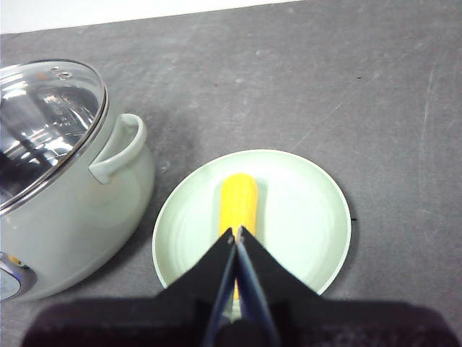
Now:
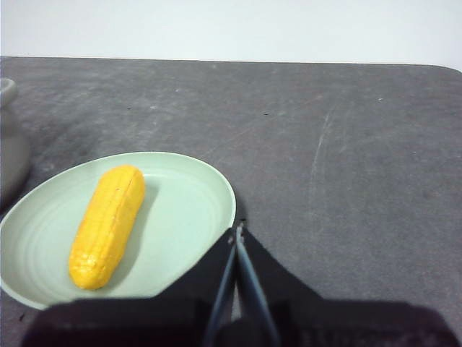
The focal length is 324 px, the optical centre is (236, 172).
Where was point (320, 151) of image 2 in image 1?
[427, 127]
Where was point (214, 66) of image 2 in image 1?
[291, 10]
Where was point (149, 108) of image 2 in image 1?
[235, 81]
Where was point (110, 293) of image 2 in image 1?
hidden
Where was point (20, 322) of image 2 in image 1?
hidden
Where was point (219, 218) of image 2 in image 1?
[332, 222]
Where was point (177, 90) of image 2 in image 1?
[257, 53]
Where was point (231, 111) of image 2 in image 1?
[320, 77]
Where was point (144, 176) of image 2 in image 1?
[252, 173]
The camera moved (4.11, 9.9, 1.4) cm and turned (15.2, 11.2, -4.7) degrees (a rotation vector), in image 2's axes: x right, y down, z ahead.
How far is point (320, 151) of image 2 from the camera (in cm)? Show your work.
In image 1: (427, 127)
Lens distortion: small
With the camera's turn undone = (427, 127) rotated by (-15.2, -11.2, 4.7) degrees = (349, 226)
Disparity in y = 226 - 151 = 75 px
Pixels from centre = 226 - 172 = 54 px
Depth = (focal length * move down - pixels from centre * move ahead) / disparity = (324 * 9.9 - 54 * 1.4) / 75 = (3207.6 - 75.6) / 75 = 3132 / 75 = 41.8 cm
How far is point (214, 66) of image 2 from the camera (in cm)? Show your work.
In image 1: (291, 10)
Lens distortion: small
With the camera's turn undone = (291, 10) rotated by (-15.2, -11.2, 4.7) degrees = (233, 111)
Disparity in y = 111 - 66 = 45 px
Pixels from centre = 111 - 172 = -61 px
Depth = (focal length * move down - pixels from centre * move ahead) / disparity = (324 * 9.9 - (-61) * 1.4) / 45 = (3207.6 - (-85.4)) / 45 = 3293 / 45 = 73.2 cm
